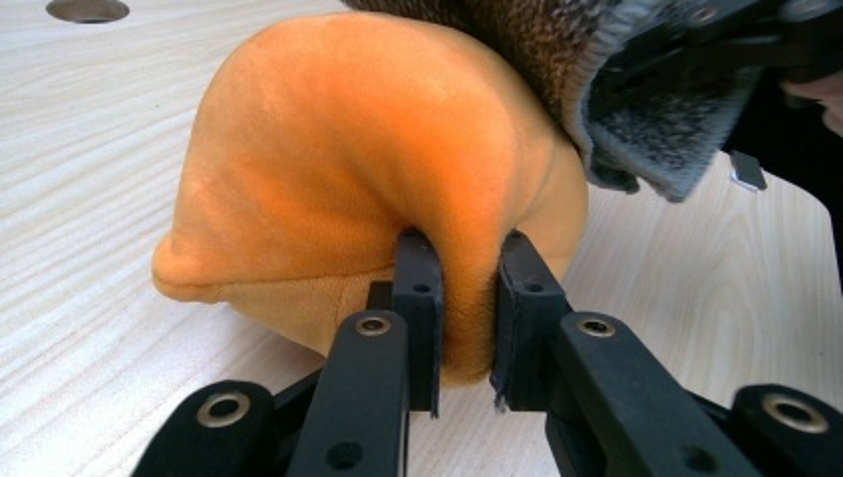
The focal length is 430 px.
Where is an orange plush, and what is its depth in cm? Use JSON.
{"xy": [376, 132], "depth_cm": 8.3}
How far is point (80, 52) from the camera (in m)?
0.272
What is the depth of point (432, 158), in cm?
8.1
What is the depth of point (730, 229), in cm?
28.1
